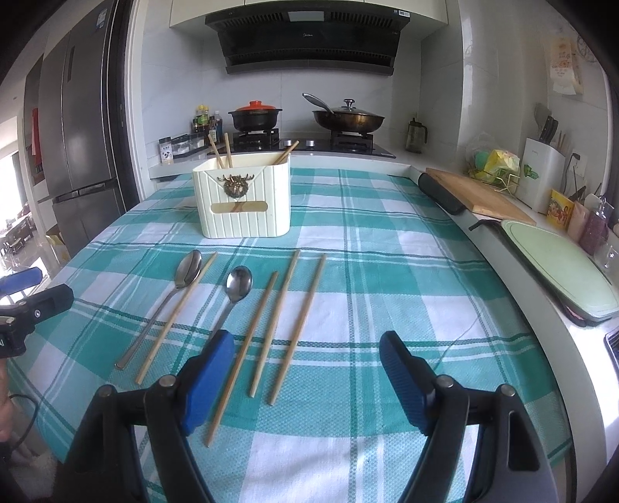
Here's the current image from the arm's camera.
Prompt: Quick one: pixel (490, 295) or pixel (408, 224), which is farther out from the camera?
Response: pixel (408, 224)

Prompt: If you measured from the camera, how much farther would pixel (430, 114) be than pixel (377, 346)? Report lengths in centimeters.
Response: 67.3

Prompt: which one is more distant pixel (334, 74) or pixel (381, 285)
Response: pixel (334, 74)

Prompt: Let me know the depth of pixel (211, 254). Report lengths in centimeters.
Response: 36.5

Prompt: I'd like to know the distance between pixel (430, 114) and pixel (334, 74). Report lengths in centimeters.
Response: 55.7

